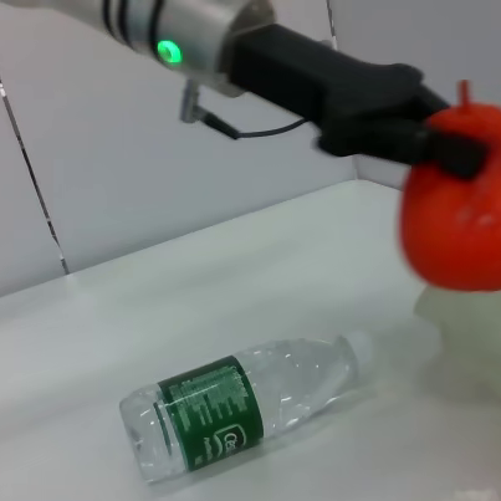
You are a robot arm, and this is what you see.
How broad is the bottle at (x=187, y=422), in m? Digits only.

0.060

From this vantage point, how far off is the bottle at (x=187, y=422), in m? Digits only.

0.472

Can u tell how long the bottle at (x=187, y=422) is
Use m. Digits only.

0.174

